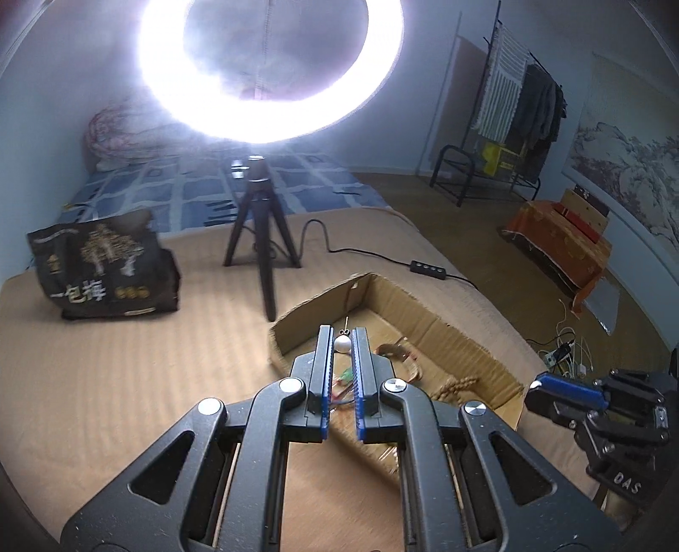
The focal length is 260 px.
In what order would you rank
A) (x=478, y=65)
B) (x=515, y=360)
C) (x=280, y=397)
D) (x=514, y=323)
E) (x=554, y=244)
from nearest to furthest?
1. (x=280, y=397)
2. (x=515, y=360)
3. (x=514, y=323)
4. (x=554, y=244)
5. (x=478, y=65)

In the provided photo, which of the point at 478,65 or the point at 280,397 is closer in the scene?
the point at 280,397

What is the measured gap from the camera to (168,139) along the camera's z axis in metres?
0.721

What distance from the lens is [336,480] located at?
0.187 m

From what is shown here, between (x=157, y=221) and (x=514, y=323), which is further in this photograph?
(x=514, y=323)

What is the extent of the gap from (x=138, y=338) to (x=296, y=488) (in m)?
0.257

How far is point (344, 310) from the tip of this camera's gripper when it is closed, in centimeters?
21.3

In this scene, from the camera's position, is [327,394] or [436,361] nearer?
[327,394]

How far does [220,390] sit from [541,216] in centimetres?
169.5

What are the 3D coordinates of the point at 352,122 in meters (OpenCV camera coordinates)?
(0.079, -0.954, 1.531)

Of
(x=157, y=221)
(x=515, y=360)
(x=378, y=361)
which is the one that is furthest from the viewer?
(x=157, y=221)

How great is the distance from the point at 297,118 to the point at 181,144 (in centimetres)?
82.7

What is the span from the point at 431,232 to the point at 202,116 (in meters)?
1.282

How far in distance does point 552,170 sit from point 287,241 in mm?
3092

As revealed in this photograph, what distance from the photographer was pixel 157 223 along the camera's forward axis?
450 mm

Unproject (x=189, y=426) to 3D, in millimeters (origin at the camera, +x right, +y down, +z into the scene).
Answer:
(-43, 45, 55)

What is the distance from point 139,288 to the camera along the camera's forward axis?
25.5cm

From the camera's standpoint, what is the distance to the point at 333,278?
0.409 m

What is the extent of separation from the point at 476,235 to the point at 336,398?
145.8 centimetres

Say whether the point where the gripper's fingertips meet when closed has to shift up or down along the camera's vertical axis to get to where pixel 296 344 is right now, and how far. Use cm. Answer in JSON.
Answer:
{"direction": "down", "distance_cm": 5.3}

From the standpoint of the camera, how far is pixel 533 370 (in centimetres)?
31.8

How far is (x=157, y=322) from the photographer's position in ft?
0.911

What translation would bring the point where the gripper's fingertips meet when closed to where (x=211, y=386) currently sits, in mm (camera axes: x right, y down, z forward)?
(-140, 93, 107)

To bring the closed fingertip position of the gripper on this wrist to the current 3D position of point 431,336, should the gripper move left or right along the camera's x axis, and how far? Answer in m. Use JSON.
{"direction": "right", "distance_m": 0.113}

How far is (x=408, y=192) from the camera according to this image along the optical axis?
5.552 ft

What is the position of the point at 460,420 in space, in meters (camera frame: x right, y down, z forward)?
(0.036, 0.046, 0.063)

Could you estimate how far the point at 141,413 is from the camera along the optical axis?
0.185 m
